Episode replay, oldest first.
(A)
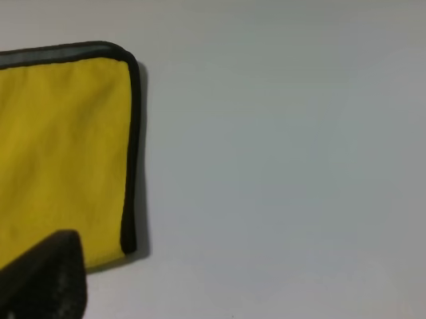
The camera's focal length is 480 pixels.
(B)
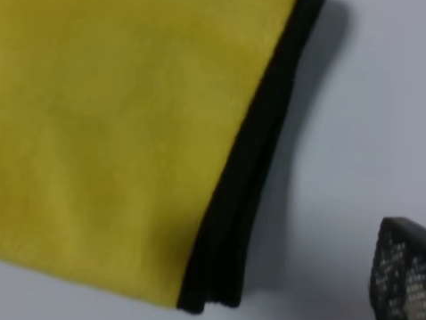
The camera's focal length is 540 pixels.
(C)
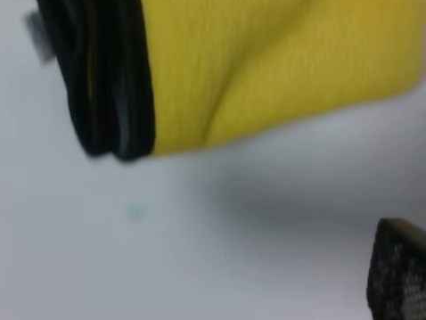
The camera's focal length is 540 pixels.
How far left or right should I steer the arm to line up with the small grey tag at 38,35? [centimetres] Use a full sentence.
Compared with the fingertips, the small grey tag at 38,35 sits off to the side by 5cm left.

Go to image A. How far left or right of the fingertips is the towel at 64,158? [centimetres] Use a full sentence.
The side offset from the fingertips to the towel at 64,158 works out to 17cm left.

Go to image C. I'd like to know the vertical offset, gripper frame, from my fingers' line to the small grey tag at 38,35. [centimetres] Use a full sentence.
According to the wrist camera, the small grey tag at 38,35 sits relative to the claw's center line at 2cm up.

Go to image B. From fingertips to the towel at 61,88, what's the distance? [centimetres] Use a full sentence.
The towel at 61,88 is located 9cm from the end effector's fingertips.

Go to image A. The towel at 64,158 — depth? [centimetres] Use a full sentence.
In camera coordinates, the towel at 64,158 has a depth of 43cm.

